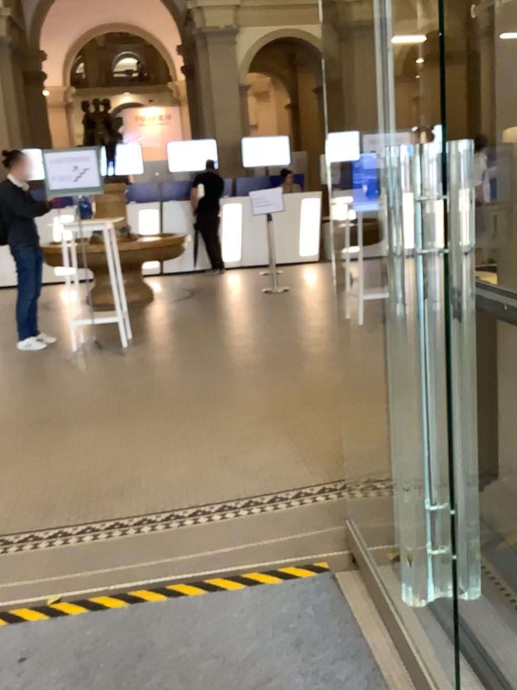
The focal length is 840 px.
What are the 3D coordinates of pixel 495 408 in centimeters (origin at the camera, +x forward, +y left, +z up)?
(317, -91, -24)

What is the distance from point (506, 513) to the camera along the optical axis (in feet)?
9.99

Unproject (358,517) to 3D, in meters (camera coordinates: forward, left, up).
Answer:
(3.65, -0.44, -0.76)

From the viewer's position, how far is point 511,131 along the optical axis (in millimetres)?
2796

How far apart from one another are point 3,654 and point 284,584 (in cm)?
100

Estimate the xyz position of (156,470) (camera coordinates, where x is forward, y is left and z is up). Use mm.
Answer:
(4417, 538, -662)

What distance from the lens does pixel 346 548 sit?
3.35 meters

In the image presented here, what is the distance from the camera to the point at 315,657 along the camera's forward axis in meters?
2.58

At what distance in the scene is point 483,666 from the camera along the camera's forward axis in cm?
243

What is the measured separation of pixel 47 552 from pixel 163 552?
1.65 feet

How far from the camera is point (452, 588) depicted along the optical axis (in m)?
2.19

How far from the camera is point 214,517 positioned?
378 centimetres

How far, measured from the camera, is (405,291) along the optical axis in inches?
78.5

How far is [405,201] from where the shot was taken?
1.96 m

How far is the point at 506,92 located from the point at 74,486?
2801 mm
